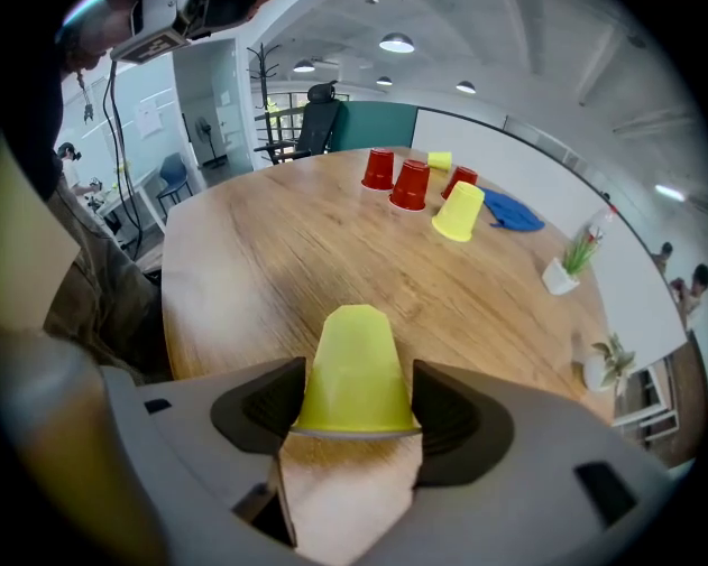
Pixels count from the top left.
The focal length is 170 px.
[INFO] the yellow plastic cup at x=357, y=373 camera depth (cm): 8.2
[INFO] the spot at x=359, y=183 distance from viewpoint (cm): 34.1
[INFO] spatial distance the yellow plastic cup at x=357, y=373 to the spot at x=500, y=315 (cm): 19.4
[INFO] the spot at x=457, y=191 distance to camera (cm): 20.5
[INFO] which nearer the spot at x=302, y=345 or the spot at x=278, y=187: spot at x=302, y=345
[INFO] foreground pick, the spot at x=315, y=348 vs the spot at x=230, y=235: spot at x=315, y=348
